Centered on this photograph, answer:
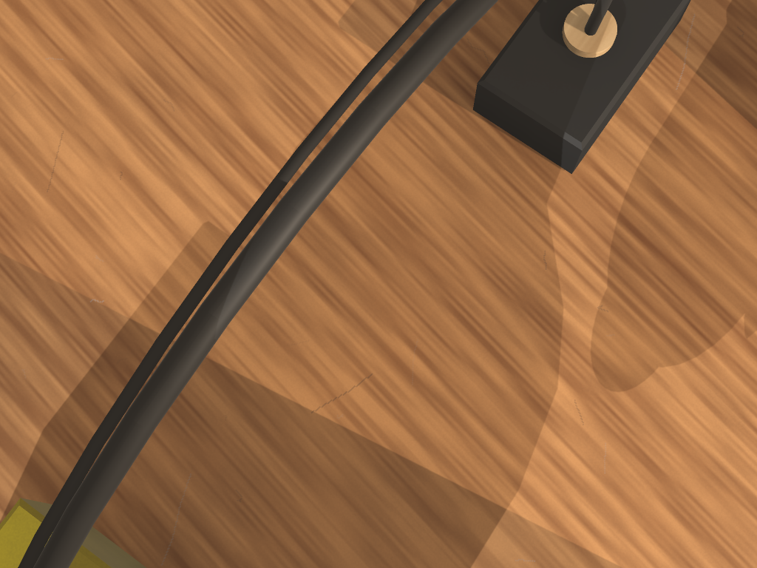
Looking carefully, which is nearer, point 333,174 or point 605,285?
point 333,174

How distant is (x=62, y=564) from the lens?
7.73 inches

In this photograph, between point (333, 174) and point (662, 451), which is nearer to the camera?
point (333, 174)

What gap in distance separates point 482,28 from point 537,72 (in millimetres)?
53

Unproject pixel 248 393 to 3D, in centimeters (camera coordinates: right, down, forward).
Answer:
(-5.4, 4.6, 48.9)

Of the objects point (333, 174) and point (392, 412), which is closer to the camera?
point (333, 174)

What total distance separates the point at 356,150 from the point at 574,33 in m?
0.321

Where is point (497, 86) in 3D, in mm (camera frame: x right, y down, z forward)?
(50, -82, 486)

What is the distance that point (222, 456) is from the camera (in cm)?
48.3

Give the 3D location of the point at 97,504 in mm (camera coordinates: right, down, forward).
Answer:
(-46, 36, 190)

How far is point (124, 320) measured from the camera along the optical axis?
49.8 cm

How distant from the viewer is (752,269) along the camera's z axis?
499 millimetres

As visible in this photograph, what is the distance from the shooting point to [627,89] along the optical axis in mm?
500

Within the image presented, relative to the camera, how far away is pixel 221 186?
0.512m

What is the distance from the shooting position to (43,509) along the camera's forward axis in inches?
16.95

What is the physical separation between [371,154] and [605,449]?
0.529 ft

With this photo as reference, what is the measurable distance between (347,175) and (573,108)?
4.00 inches

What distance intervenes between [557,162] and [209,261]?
0.514ft

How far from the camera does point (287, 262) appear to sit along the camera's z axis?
50.3 centimetres

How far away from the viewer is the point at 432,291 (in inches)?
19.64

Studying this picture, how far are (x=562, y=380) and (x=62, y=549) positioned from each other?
1.056ft
